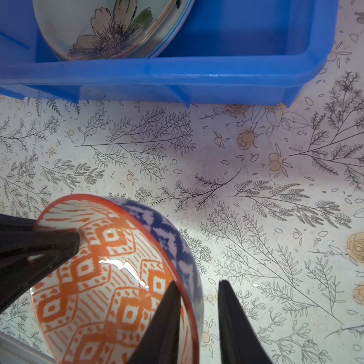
[request] From this vantage point, how far off is the blue bin @ (131,77)? Answer in a sentence.
[reply] It's 5.6 inches away.
[request] Between the flower plate @ (112,35) and the orange-patterned bowl @ (106,283), which is at greater depth? Answer in a sentence.
[reply] I'd go with the flower plate.
[request] Depth reading at the spot at (346,65)? Answer in a sentence.
[reply] It's 6.9 inches away.
[request] Checking: how far is the spot at (359,87) from the orange-patterned bowl @ (106,283)? Answer in a sentence.
[reply] They're about 10.4 inches apart.
[request] Distance of the spot at (104,289) from the lens? Answer in a sentence.
[reply] The spot at (104,289) sits about 6.3 inches away.
[request] Estimate how far the flower plate @ (112,35) lies from the spot at (298,249) in the physical scene. Tell me briefly.
[reply] Looks like 11.0 inches.
[request] The spot at (298,249): how much farther than the spot at (221,281)? Answer in a sentence.
[reply] My estimate is 4.1 inches.
